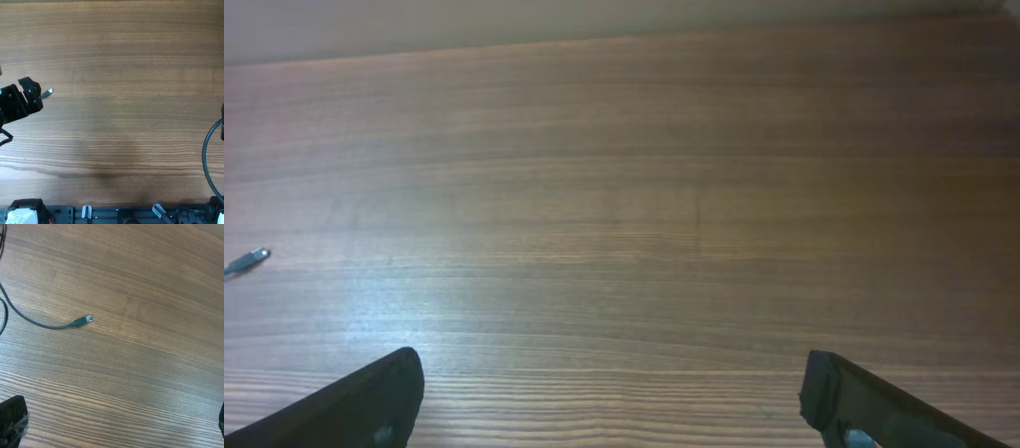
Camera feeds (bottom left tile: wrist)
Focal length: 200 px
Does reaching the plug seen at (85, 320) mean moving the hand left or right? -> left
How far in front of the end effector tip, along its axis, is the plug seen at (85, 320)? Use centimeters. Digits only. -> 31.7
